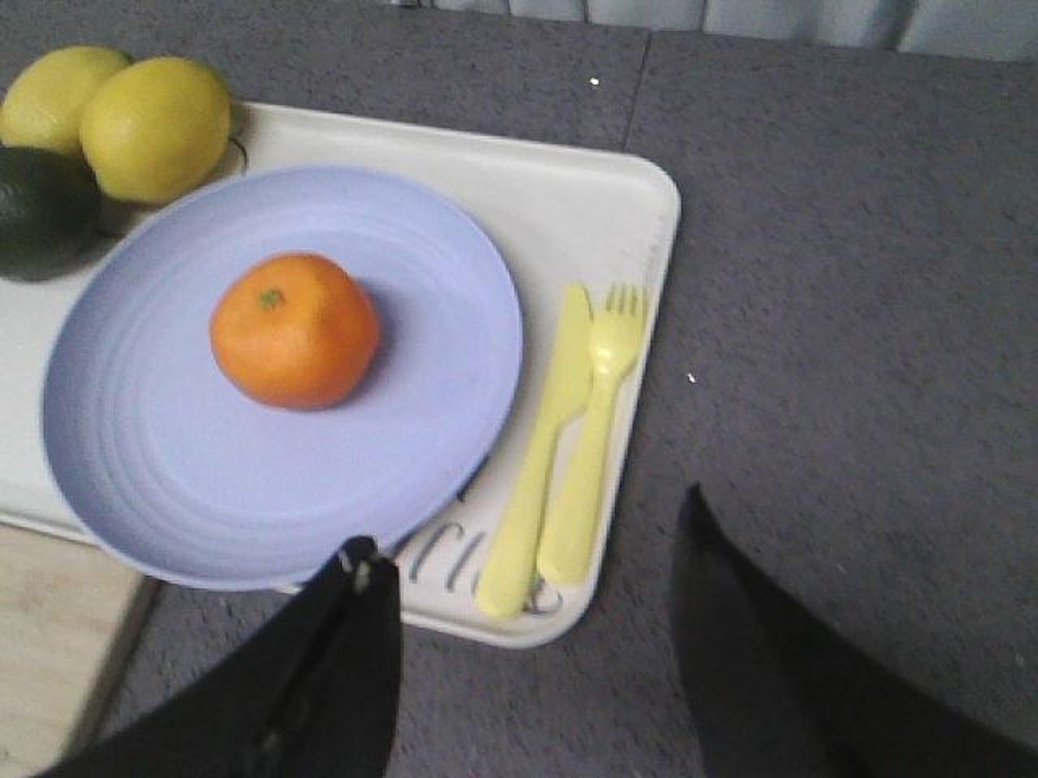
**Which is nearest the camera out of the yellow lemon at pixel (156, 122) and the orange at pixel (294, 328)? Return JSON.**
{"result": "orange"}

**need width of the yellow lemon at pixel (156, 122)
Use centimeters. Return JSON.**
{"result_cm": 8.2}

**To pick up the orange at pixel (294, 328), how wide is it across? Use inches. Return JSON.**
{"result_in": 2.7}

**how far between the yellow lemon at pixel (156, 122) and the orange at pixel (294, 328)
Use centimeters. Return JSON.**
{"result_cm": 15.3}

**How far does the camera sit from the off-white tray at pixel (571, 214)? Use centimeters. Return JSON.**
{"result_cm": 42.2}

